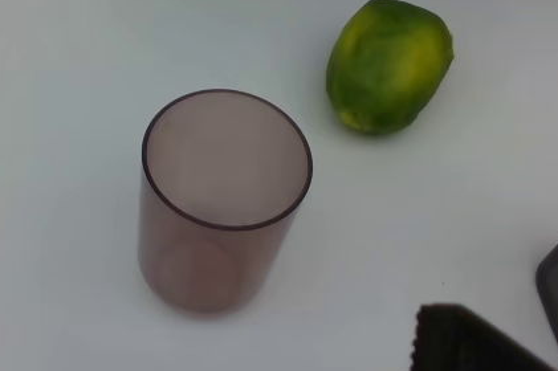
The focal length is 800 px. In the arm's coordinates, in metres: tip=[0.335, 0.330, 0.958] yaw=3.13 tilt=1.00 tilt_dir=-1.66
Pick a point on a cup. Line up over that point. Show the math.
Cup: at (223, 194)
Spot straight below the gripper: below the picture
Gap right in the picture ≈ 0.051 m
Gap up in the picture ≈ 0.150 m
Picture right, in the arm's axes = (cos(yaw), sin(yaw)) = (cos(3.13), sin(3.13)) = (-1.000, 0.012)
Picture up, in the arm's axes = (-sin(yaw), cos(yaw)) = (-0.012, -1.000)
Move = gap right × picture right + gap up × picture up = 0.051 × (-1.000, 0.012) + 0.150 × (-0.012, -1.000) = (-0.053, -0.149) m
New position = tip + move = (0.335, 0.330) + (-0.053, -0.149) = (0.282, 0.181) m
Distance to move = √((-0.053)² + (-0.149)²) = 0.158 m
Lined up before moving (within 0.02 m)? 0.158 ≥ 0.02, so no
